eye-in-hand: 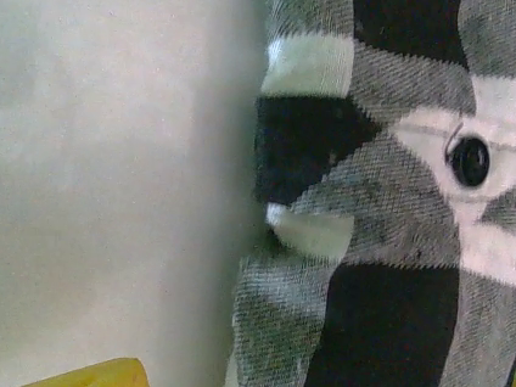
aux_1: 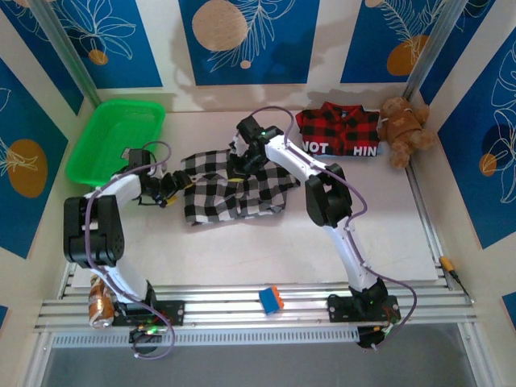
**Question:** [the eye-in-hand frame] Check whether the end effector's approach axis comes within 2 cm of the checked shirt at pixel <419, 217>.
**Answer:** Nope

